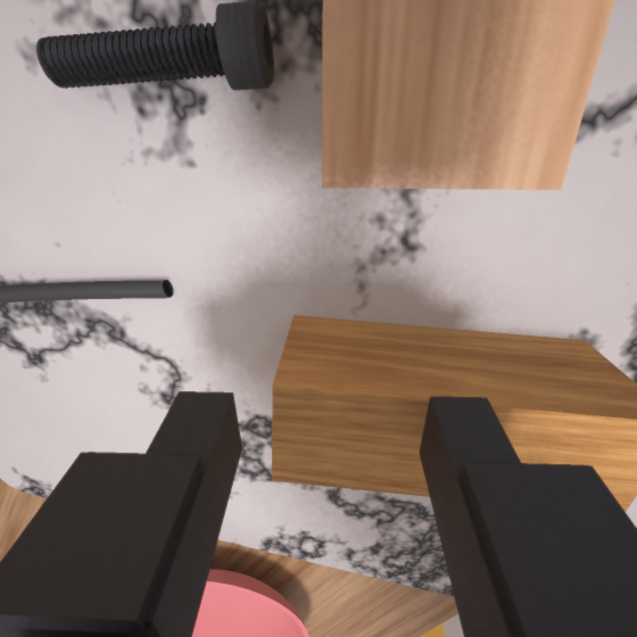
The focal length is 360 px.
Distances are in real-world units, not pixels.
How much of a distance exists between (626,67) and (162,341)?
0.580ft

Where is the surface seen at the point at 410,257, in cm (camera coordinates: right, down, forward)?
(3.2, -2.1, 12.8)

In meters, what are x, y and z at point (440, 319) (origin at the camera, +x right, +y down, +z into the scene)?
(0.046, 0.000, 0.137)

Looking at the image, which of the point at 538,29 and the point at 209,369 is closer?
the point at 538,29

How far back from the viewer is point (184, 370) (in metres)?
0.16

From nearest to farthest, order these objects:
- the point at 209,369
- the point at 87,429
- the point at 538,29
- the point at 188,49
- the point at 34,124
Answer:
the point at 538,29 → the point at 188,49 → the point at 34,124 → the point at 209,369 → the point at 87,429

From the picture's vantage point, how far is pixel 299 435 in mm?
108

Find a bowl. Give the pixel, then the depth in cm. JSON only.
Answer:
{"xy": [245, 609], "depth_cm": 23.2}

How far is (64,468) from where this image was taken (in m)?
0.19

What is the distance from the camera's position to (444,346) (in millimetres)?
126

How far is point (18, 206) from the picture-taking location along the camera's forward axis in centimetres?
12.9

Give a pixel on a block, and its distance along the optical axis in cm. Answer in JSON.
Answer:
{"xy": [389, 379], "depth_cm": 10.7}

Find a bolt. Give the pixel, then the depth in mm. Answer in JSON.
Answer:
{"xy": [167, 52], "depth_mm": 94}

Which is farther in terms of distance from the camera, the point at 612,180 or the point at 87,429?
the point at 87,429

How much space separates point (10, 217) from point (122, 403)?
0.282 ft

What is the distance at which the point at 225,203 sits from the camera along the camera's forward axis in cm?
12.4

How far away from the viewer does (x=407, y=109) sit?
6.6 cm

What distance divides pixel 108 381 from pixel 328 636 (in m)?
0.23

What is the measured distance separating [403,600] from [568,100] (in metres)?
0.26

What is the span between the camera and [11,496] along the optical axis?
20.4 cm
